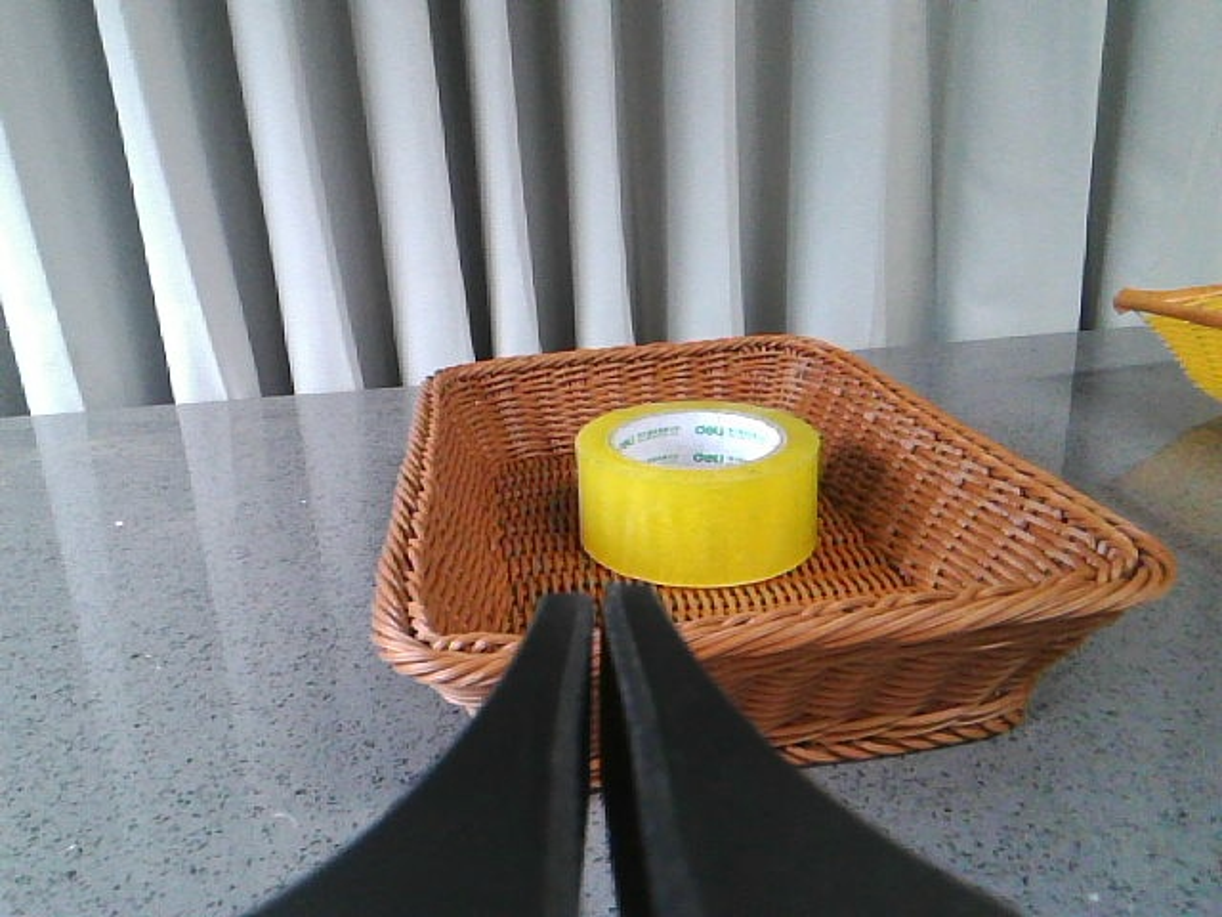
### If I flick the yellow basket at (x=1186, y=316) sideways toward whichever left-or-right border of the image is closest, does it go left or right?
right

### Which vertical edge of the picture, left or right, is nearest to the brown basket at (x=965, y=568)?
right

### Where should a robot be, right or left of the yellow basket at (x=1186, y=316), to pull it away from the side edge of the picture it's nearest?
left

